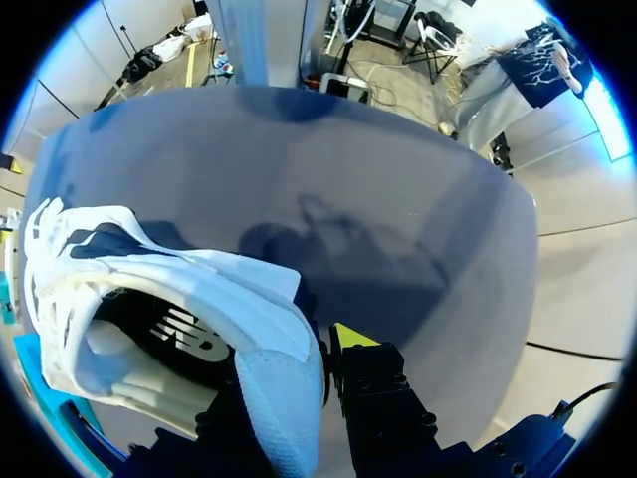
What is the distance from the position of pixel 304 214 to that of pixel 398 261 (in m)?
0.12

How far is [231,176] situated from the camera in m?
0.22

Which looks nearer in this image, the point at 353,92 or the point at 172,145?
the point at 172,145

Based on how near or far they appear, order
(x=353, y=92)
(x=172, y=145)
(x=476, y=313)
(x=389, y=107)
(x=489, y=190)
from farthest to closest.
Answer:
(x=389, y=107), (x=353, y=92), (x=489, y=190), (x=476, y=313), (x=172, y=145)

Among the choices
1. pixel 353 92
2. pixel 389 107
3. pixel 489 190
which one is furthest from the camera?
pixel 389 107

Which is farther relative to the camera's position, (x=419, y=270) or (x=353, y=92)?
(x=353, y=92)

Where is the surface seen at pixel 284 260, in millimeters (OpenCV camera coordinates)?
(-34, 17, 221)

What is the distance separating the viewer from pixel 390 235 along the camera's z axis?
9.44 inches

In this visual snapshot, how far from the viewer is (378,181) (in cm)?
24.5

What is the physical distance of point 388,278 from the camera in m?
0.23

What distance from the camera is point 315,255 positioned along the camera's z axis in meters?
0.23

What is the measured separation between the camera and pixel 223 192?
0.723ft

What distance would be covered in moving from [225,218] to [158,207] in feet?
0.33

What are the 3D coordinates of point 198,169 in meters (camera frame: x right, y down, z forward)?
(-0.145, -0.091, 0.219)

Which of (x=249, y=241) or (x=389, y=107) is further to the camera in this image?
(x=389, y=107)

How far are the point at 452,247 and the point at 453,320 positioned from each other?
10.5cm

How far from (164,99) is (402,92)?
1.63 metres

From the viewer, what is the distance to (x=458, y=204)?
260mm

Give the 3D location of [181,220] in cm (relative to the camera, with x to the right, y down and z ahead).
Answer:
(-15.9, -2.7, 21.1)

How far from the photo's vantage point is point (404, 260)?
9.41 inches

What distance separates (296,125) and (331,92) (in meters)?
0.68

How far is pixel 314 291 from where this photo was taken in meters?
0.22

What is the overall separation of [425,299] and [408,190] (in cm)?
14.2
